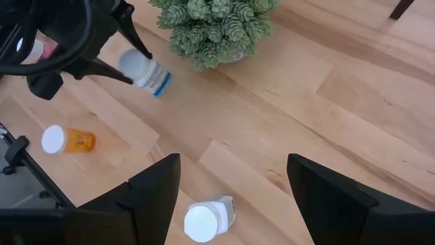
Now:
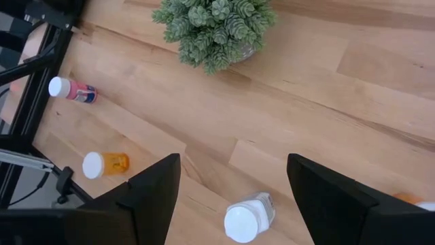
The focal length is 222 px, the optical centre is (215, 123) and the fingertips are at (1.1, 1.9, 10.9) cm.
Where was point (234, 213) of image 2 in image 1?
[195, 212]
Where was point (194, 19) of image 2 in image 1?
[193, 11]
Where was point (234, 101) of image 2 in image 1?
[216, 101]
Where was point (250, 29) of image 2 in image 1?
[245, 34]
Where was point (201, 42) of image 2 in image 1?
[195, 35]
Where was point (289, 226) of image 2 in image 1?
[245, 231]
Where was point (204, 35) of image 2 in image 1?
[199, 29]
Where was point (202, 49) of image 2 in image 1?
[195, 43]
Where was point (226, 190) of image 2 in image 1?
[192, 187]
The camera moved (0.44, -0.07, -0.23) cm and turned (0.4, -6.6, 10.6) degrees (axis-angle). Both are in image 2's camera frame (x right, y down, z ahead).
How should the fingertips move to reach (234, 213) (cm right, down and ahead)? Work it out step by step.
Match in image 1: (195, 212)
Lens distortion: small
Corrected for the turn = (195, 212) rotated by (-0.4, 6.6, -10.6) degrees = (237, 214)
Disparity in x = 237 − 234 = 3 px, too small to triangulate
Depth by eye ≈ 24.7 cm
Right of the camera = (x − centre x) × depth ÷ focal length = (234 − 215) × 24.7 ÷ 222 = 2.1 cm
Down from the camera = (y − centre y) × depth ÷ focal length = (213 − 123) × 24.7 ÷ 222 = 10.0 cm
Offset = (right, down, depth) − fingertips = (2.1, 10.0, 24.7) − (1.1, 1.9, 10.9) = (1.0, 8.1, 13.8) cm
Would the fingertips close on that exact spot? no
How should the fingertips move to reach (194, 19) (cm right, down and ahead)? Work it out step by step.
Match in image 1: (193, 11)
Lens distortion: small
Corrected for the turn = (193, 11) rotated by (-0.4, 6.6, -10.6) degrees = (199, 18)
Disparity in x = 199 − 194 = 5 px, too small to triangulate
Depth by eye ≈ 23.8 cm
Right of the camera = (x − centre x) × depth ÷ focal length = (194 − 215) × 23.8 ÷ 222 = -2.3 cm
Down from the camera = (y − centre y) × depth ÷ focal length = (19 − 123) × 23.8 ÷ 222 = -11.1 cm
Offset = (right, down, depth) − fingertips = (-2.3, -11.1, 23.8) − (1.1, 1.9, 10.9) = (-3.4, -13.0, 12.9) cm
Would the fingertips close on that exact spot? no
